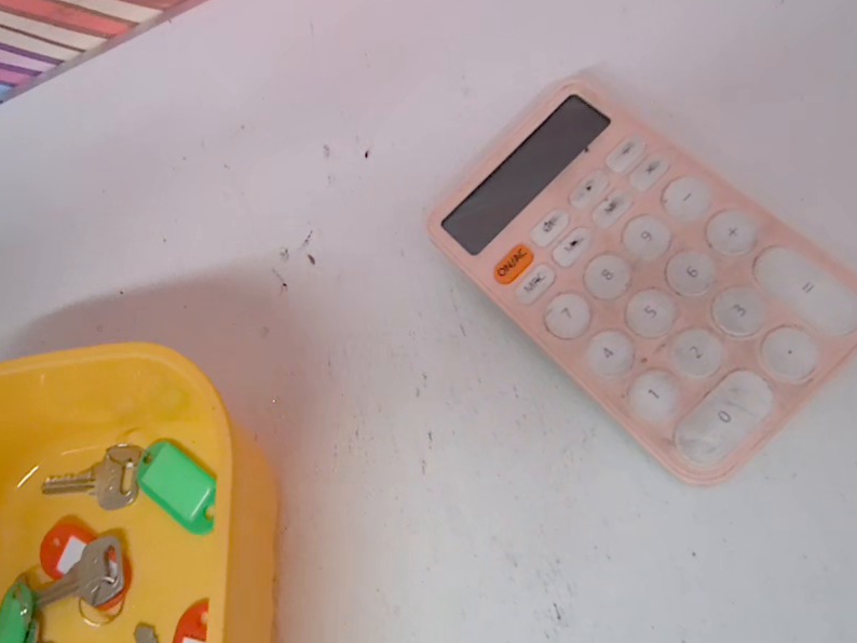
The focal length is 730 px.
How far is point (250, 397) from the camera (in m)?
0.322
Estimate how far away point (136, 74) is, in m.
0.431
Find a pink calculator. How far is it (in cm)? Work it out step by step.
Position in the image: (666, 289)
Edges: (506, 132), (799, 407)
Span in pixels = √((799 - 506)² + (407 - 132)²) = 402 px
Physical span ≈ 14.7 cm
Depth = focal length × physical span / span in pixels = 730 × 14.7 / 402 = 26.7 cm
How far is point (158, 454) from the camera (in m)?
0.317
